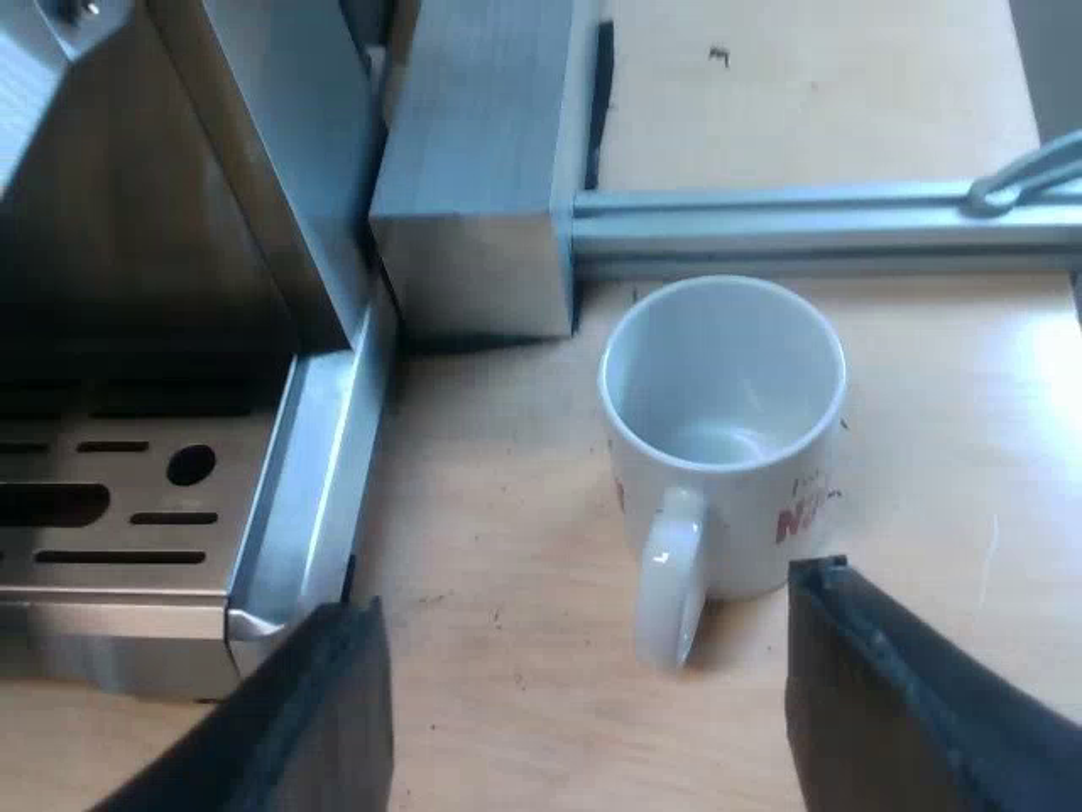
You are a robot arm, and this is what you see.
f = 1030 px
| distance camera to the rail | 18 inches. |
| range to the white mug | 16 inches. |
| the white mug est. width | 3 inches. |
